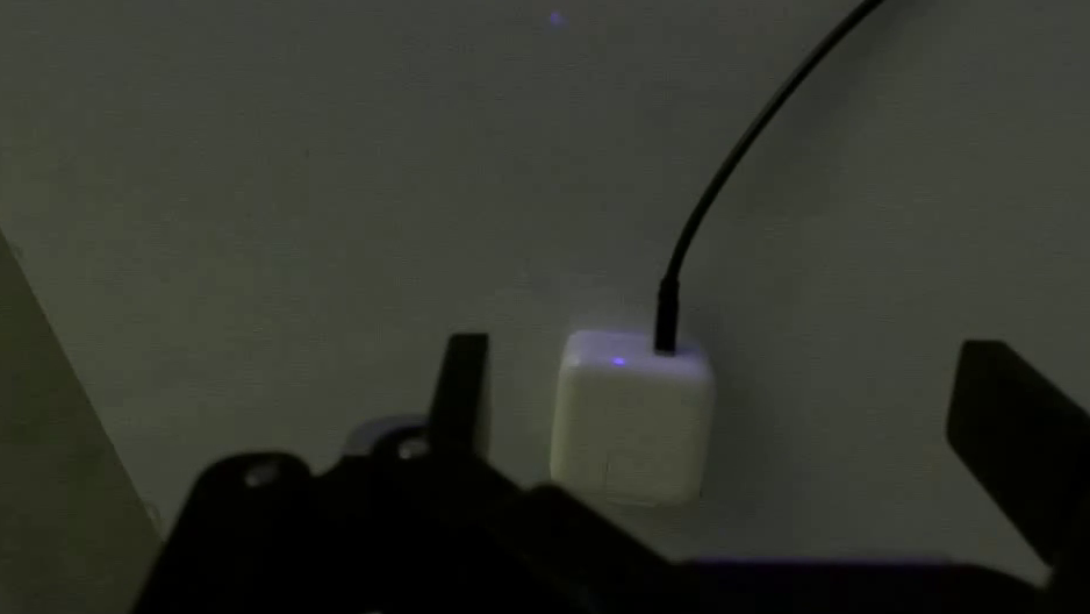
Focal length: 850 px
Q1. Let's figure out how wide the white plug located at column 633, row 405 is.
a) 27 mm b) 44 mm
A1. b)

